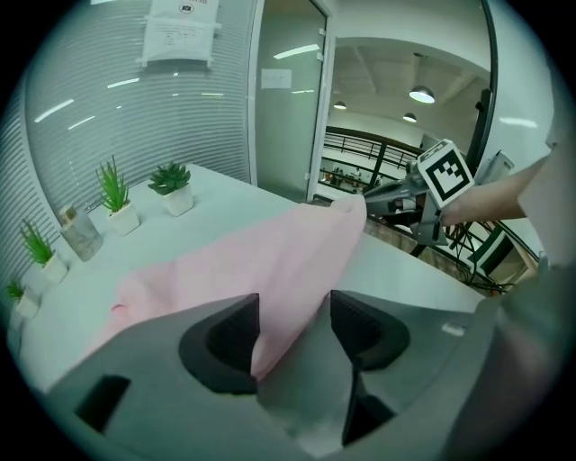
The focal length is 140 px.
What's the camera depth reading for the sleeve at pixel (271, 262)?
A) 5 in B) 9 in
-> A) 5 in
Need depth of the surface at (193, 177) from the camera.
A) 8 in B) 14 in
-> B) 14 in
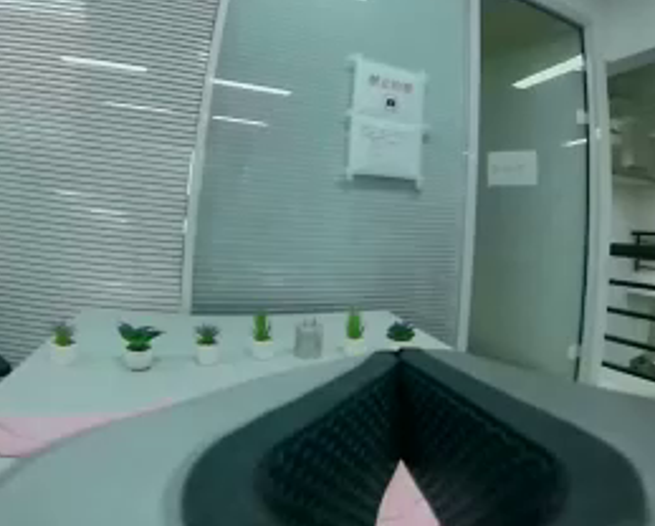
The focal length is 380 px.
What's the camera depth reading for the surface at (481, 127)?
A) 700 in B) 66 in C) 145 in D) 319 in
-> B) 66 in
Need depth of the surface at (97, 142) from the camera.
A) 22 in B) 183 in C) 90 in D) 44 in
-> D) 44 in
